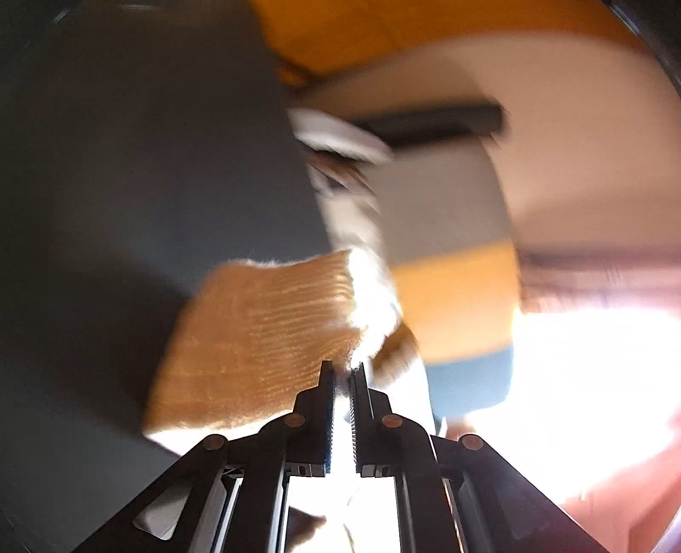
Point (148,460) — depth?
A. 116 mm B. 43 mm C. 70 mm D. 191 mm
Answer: A.
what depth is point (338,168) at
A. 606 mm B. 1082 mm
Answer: A.
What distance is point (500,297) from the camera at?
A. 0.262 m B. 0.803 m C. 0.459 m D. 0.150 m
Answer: B.
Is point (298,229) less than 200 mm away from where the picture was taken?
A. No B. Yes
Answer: A.
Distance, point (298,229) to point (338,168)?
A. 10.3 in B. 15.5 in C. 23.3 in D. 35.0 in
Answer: B.
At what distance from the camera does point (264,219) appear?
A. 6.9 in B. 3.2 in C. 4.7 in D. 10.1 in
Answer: D.
